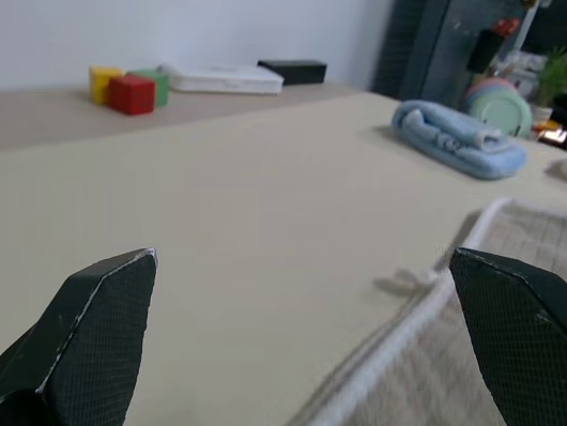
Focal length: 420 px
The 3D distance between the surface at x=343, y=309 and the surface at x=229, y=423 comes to 103 mm.
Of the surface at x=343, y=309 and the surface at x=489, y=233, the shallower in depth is the surface at x=343, y=309.
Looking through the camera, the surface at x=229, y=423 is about 167 mm away.
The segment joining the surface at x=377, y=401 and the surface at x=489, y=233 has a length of 238 mm.
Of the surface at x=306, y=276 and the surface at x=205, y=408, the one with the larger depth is the surface at x=306, y=276.
